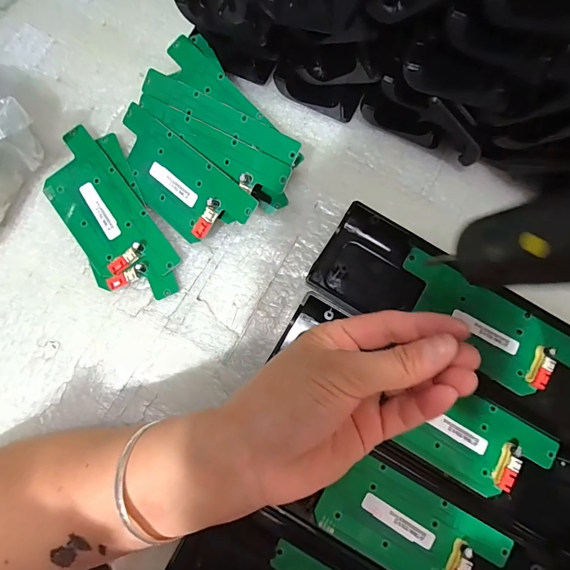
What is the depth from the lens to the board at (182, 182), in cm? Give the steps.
Opposite edges: (124, 117), (247, 220)
Physical size across the line of sight ≈ 11.8 cm
Size in the image = √((247 − 124)² + (220 − 117)²) = 160 px
Focal length ≈ 370 px
Distance from the camera = focal length × physical size / size in the image = 370 × 11.8 / 160 = 27.3 cm
